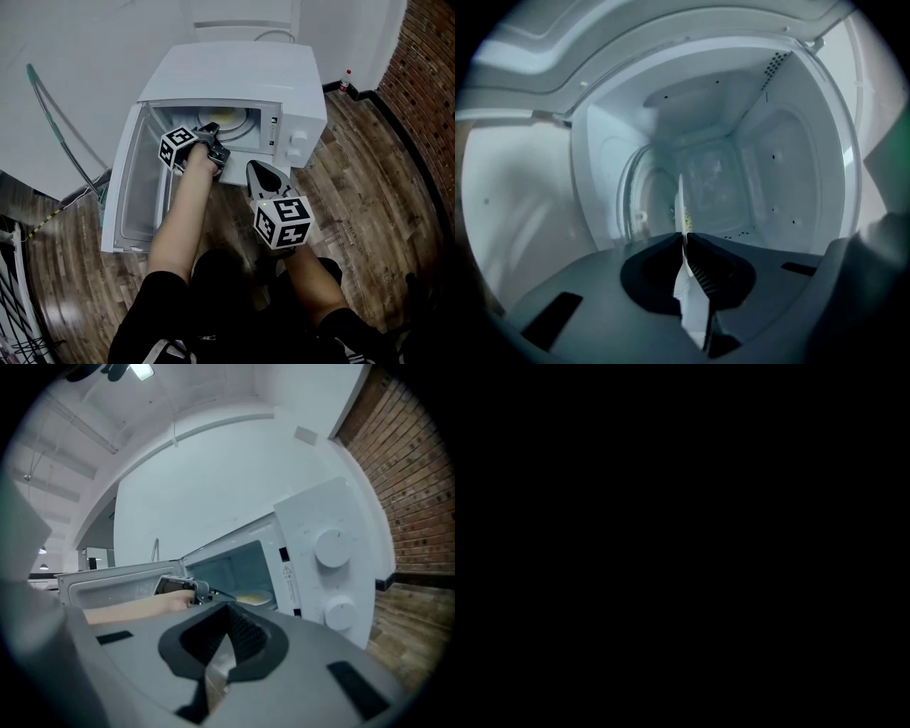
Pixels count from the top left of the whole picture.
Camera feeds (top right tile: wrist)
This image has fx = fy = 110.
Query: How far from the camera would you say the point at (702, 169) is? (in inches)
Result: about 11.4 in
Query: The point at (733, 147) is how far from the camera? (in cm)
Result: about 27.2 cm
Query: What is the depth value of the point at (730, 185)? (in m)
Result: about 0.285 m
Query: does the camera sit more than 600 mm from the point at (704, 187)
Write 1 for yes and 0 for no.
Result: 0
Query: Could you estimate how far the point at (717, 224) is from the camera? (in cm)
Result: about 29.6 cm
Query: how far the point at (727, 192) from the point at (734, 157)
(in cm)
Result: about 10.3 cm
